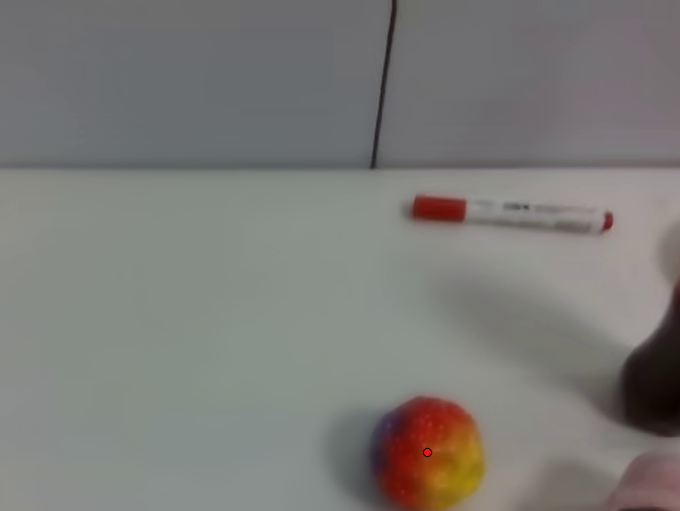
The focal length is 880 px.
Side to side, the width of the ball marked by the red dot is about 63mm.
